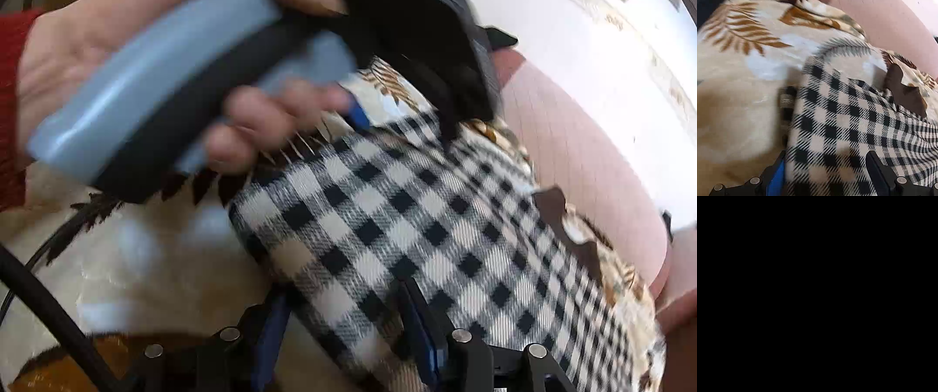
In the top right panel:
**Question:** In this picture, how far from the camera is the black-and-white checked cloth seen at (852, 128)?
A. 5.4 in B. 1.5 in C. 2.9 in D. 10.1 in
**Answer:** A. 5.4 in

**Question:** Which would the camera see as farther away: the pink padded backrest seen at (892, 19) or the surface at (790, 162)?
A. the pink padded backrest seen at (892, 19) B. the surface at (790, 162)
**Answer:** A. the pink padded backrest seen at (892, 19)

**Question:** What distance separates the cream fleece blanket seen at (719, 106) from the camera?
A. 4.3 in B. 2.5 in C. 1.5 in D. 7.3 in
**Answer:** A. 4.3 in

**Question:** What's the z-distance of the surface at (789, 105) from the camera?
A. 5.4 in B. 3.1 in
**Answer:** A. 5.4 in

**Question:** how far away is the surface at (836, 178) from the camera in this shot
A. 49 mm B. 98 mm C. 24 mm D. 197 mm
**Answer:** B. 98 mm

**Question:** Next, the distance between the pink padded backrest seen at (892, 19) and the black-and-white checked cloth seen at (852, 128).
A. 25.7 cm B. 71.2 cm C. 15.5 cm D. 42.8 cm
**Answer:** D. 42.8 cm

